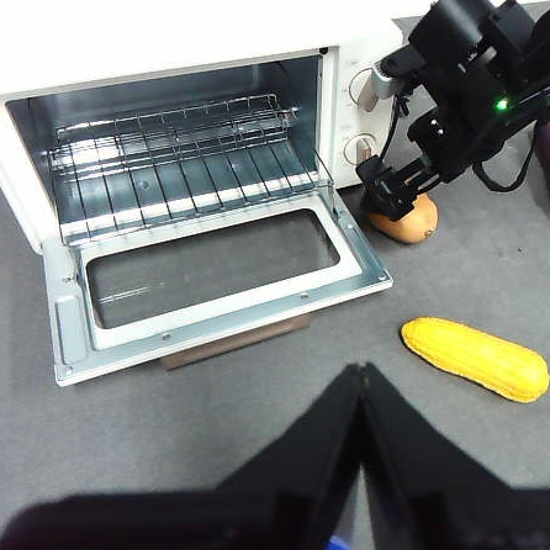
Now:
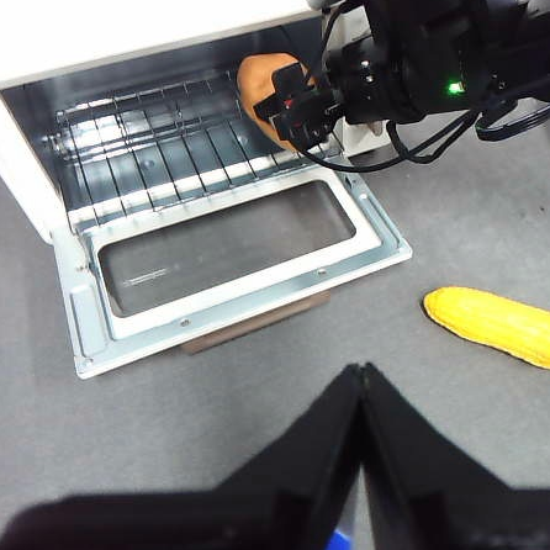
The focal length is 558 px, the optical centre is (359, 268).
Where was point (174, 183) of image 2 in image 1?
[167, 203]
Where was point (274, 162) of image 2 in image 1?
[265, 189]
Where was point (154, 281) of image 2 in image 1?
[139, 297]
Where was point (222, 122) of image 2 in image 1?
[218, 149]
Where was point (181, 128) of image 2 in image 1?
[178, 153]
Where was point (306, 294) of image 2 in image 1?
[287, 315]
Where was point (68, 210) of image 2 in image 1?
[61, 222]
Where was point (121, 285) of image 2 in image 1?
[105, 299]
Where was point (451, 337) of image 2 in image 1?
[427, 366]
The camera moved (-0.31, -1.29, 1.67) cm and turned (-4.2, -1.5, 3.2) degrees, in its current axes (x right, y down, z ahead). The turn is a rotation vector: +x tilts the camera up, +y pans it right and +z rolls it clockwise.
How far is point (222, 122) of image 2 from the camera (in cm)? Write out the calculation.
Match in image 1: (218, 149)
Lens distortion: small
Corrected for the turn = (218, 149) rotated by (4.2, 1.5, -3.2) degrees = (223, 114)
Disparity in y = 114 - 122 = -8 px, too small to triangulate
Depth by eye ≈ 61.0 cm
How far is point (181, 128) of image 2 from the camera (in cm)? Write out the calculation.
Match in image 1: (178, 153)
Lens distortion: small
Corrected for the turn = (178, 153) rotated by (4.2, 1.5, -3.2) degrees = (184, 121)
Disparity in y = 121 - 128 = -7 px, too small to triangulate
Depth by eye ≈ 60.0 cm
